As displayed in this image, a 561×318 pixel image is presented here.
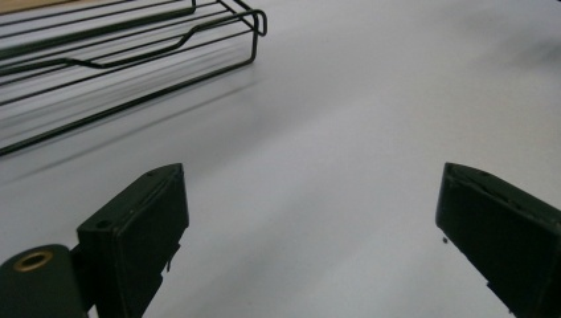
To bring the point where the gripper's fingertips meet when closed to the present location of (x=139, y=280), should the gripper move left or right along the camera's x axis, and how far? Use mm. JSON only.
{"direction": "left", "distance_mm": 43}

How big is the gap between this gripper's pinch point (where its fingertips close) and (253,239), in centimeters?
6.5

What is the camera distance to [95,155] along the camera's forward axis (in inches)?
7.24

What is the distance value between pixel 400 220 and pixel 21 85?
0.287 meters

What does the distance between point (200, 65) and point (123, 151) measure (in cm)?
10.6

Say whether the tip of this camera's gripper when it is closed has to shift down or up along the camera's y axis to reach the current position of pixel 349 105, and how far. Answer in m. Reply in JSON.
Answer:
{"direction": "up", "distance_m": 0.052}

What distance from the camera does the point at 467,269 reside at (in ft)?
0.531

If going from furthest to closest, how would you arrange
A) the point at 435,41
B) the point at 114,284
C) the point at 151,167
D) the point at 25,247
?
the point at 435,41 → the point at 151,167 → the point at 25,247 → the point at 114,284

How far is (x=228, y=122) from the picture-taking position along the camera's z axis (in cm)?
21.4

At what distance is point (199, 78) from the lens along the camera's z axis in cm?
24.0

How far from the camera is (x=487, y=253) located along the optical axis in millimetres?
73

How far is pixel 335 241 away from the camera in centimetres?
16.5

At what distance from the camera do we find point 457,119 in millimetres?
243

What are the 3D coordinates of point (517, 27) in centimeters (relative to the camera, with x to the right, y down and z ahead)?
(31.0, -17.3, 37.3)

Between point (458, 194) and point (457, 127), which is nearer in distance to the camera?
point (458, 194)

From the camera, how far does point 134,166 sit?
0.596ft

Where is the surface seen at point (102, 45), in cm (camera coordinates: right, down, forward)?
(-16.0, -10.2, 25.5)

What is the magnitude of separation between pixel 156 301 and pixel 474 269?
0.563ft

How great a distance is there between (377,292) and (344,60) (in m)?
0.213

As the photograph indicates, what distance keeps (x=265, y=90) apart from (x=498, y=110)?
0.690ft

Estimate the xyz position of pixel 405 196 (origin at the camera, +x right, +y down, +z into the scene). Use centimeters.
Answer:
(8.2, 2.5, 18.9)

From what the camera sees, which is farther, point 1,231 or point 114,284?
point 1,231

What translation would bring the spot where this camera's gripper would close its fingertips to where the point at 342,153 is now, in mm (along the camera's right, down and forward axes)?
(34, -12, 93)

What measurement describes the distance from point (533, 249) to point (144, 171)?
18.4 cm

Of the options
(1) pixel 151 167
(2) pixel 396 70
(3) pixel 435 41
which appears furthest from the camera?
(3) pixel 435 41

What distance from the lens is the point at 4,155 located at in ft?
0.582

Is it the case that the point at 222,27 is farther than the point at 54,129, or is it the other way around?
the point at 222,27
